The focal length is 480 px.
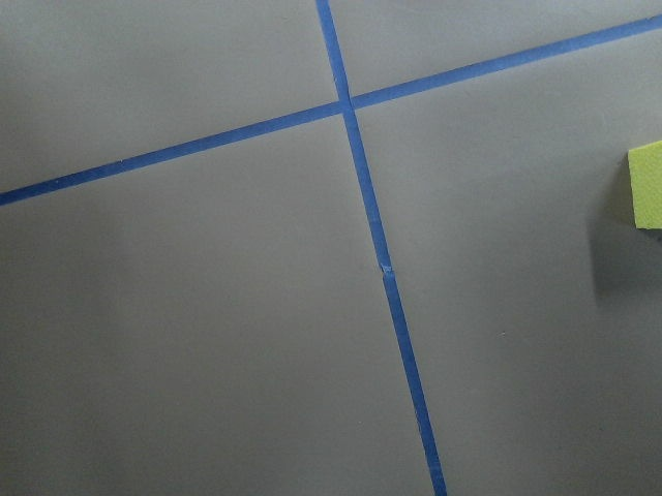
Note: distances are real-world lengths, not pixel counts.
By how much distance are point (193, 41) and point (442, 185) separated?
229 mm

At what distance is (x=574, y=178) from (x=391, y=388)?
0.217m

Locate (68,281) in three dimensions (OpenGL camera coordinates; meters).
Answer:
(-0.221, -0.026, -0.405)

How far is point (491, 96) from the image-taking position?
0.369 metres

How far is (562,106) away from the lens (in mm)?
365

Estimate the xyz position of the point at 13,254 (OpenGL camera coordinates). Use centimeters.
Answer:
(-27.0, -0.3, -40.8)

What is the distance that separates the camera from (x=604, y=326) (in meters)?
0.372

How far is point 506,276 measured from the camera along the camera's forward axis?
1.233ft

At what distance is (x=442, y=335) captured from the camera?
1.255 ft

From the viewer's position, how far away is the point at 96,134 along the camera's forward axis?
1.299 ft

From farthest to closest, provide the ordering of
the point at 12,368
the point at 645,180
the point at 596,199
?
the point at 12,368 > the point at 596,199 > the point at 645,180

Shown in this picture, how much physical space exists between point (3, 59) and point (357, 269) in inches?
13.49

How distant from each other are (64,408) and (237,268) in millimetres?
196

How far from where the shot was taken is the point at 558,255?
0.372 m

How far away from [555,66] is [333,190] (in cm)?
19.3

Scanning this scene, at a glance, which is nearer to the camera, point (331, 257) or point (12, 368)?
point (331, 257)

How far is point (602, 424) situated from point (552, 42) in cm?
29.8

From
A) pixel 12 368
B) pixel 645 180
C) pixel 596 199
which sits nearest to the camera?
pixel 645 180

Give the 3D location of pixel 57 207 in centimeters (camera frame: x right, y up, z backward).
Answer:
(-22.9, 3.7, -40.2)

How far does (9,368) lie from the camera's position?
414 mm

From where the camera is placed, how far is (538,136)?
0.368m

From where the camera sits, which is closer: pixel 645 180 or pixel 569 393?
pixel 645 180
